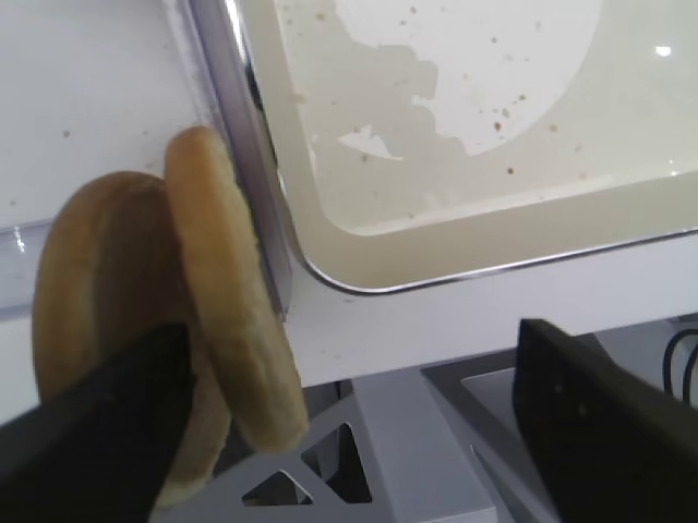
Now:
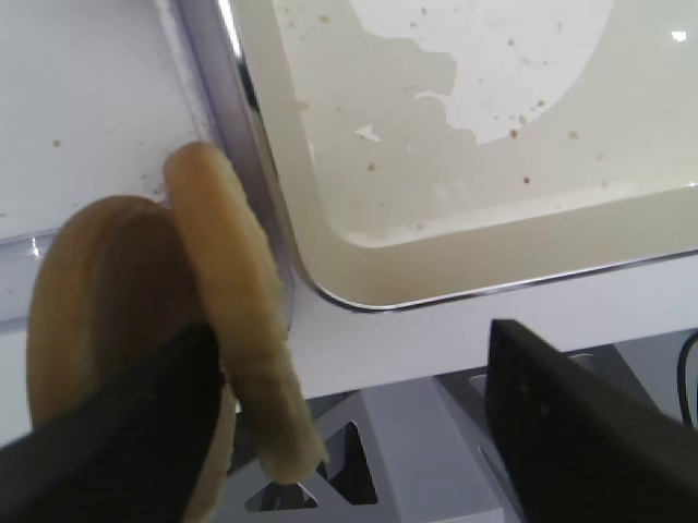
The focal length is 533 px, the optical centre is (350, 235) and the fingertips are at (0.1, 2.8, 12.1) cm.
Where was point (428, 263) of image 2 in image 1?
[418, 249]
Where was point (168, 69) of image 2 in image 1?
[173, 63]
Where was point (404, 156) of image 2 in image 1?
[394, 149]
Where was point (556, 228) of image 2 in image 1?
[538, 217]
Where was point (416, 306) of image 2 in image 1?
[407, 288]
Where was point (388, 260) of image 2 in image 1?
[382, 247]
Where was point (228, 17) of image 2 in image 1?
[232, 12]
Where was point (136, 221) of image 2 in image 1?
[147, 196]
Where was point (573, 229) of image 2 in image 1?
[553, 217]
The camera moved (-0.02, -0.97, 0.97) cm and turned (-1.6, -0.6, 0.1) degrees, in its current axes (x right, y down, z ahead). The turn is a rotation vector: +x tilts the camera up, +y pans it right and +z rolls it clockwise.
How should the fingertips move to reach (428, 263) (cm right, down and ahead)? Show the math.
In image 1: (418, 249)
Lens distortion: small
With the camera's turn undone = (418, 249) rotated by (1.6, 0.6, -0.1) degrees = (424, 234)
Parallax in y = 234 - 263 = -29 px
Pixels from centre = 234 - 235 = -1 px
Depth = (focal length * move down - pixels from centre * move ahead) / parallax = (533 * (-0.97) - (-1) * 0.97) / (-29) = (-517.01 - (-0.97)) / (-29) = -516.04 / (-29) = 17.8 cm
Right of the camera = (x - centre x) * depth / focal length = (428 - 350) * 17.8 / 533 = 2.6 cm
Down from the camera = (y - centre y) * depth / focal length = (263 - 235) * 17.8 / 533 = 0.9 cm
Offset = (right, down, depth) - fingertips = (2.6, 0.9, 17.8) - (0.1, 2.8, 12.1) = (2.5, -1.9, 5.7) cm
Between the fingers? no
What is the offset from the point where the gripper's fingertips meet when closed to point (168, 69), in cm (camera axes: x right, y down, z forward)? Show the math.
In image 1: (173, 63)
Lens distortion: small
With the camera's turn undone = (173, 63) rotated by (1.6, 0.6, -0.1) degrees = (177, 47)
Parallax in y = 47 - 69 = -22 px
Pixels from centre = 47 - 235 = -188 px
Depth = (focal length * move down - pixels from centre * move ahead) / parallax = (533 * (-0.97) - (-188) * 0.97) / (-22) = (-517.01 - (-182.36)) / (-22) = -334.65 / (-22) = 15.2 cm
Right of the camera = (x - centre x) * depth / focal length = (168 - 350) * 15.2 / 533 = -5.2 cm
Down from the camera = (y - centre y) * depth / focal length = (69 - 235) * 15.2 / 533 = -4.7 cm
Offset = (right, down, depth) - fingertips = (-5.2, -4.7, 15.2) - (0.1, 2.8, 12.1) = (-5.3, -7.5, 3.1) cm
Between the fingers? no
